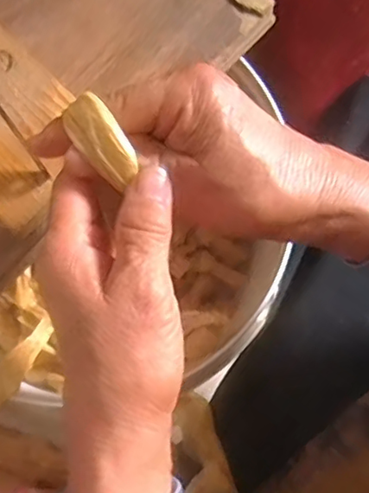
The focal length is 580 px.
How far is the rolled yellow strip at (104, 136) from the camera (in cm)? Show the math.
Opposite edges: (72, 102), (131, 181)
Physical size ≈ 4.3 cm
Apparent size = sqrt((131 - 72)^2 + (181 - 102)^2) = 99 px
Depth = focal length * physical size / apparent size = 580 * 4.3 / 99 = 25.2 cm
